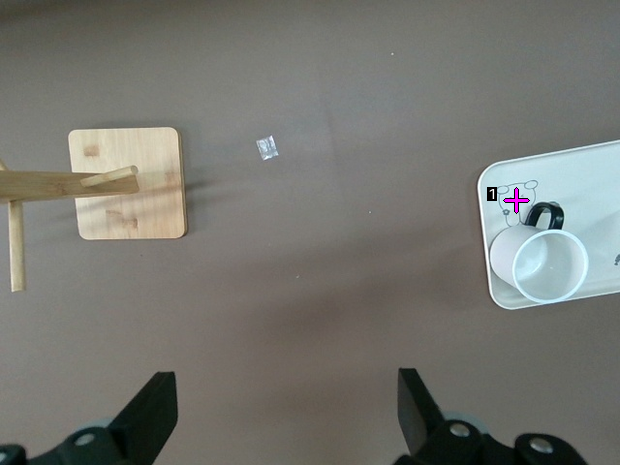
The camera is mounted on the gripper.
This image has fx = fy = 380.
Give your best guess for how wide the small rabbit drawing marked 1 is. 5.1 cm
